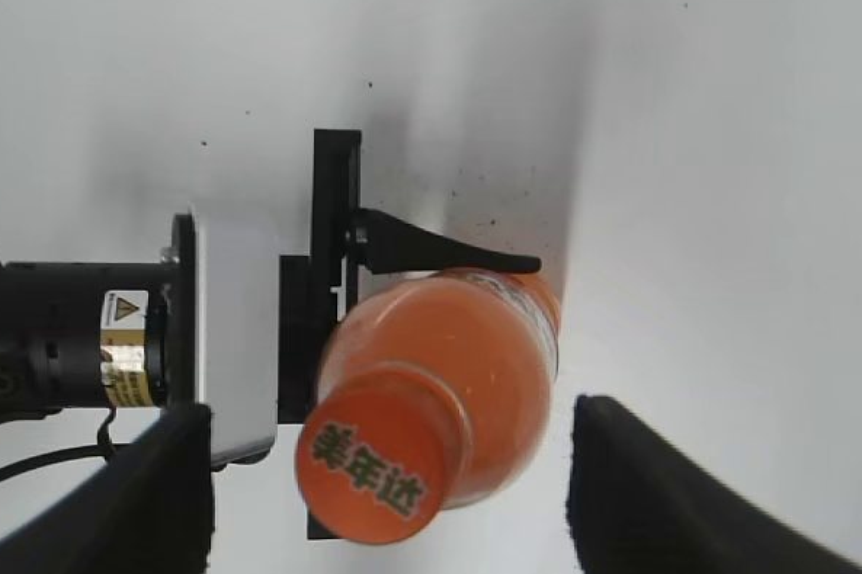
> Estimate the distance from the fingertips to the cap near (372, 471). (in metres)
Measured from the fingertips, the cap near (372, 471) is 0.007 m away.
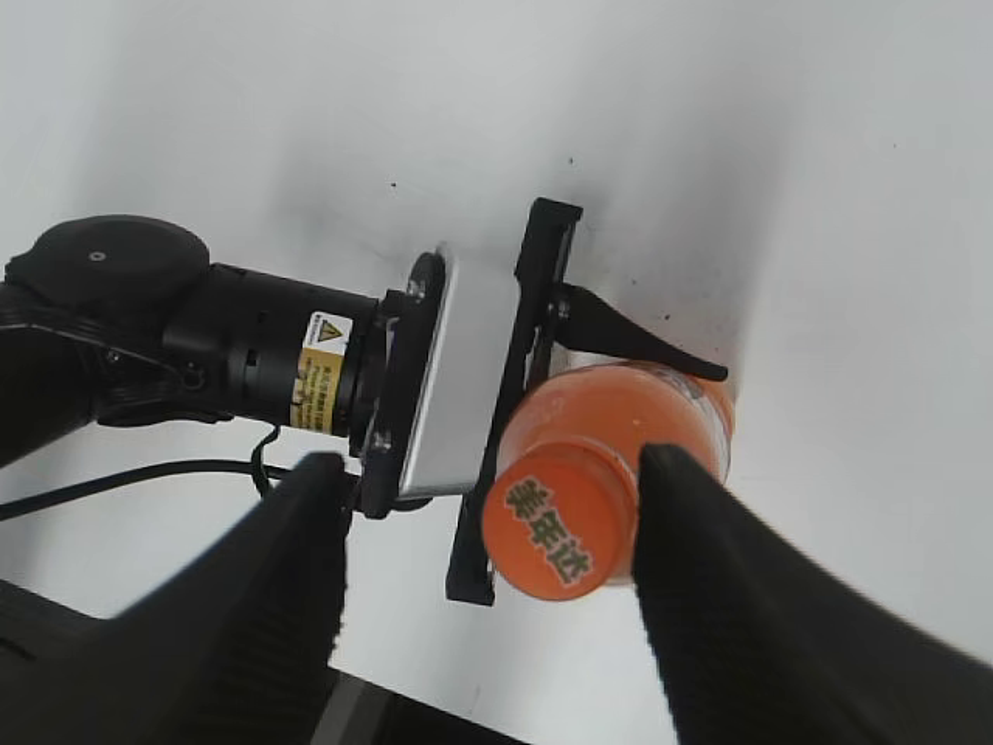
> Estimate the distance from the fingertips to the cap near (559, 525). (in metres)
Measured from the fingertips, the cap near (559, 525) is 0.034 m away.
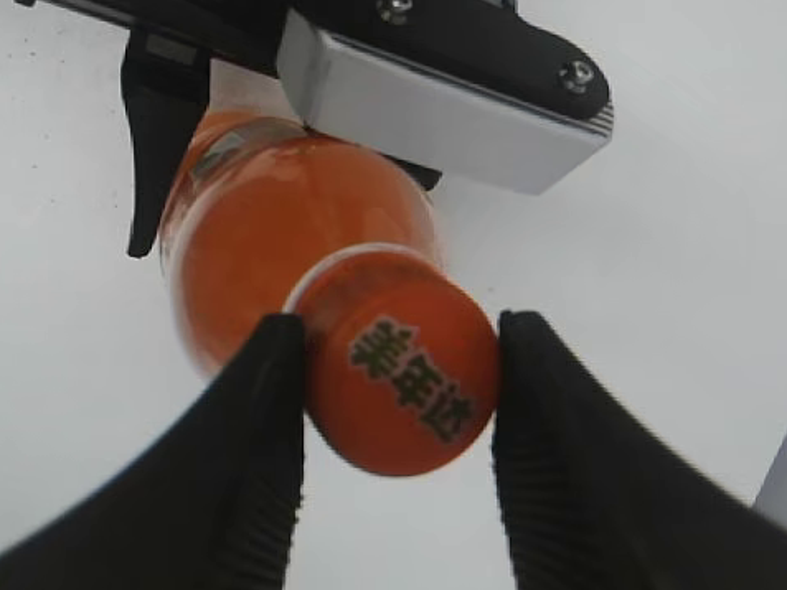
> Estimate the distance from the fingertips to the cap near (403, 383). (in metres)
Measured from the fingertips, the cap near (403, 383) is 0.013 m away.
